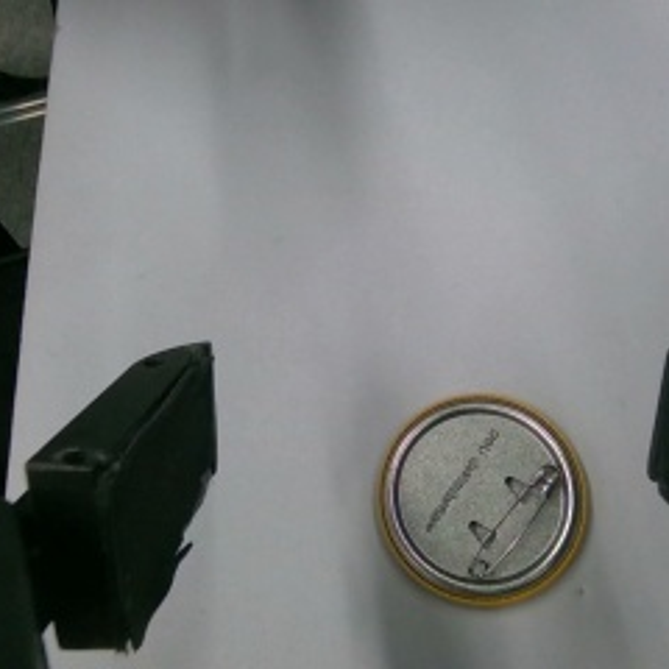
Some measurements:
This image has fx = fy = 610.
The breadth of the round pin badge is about 44 mm.
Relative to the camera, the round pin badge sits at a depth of 131 mm.
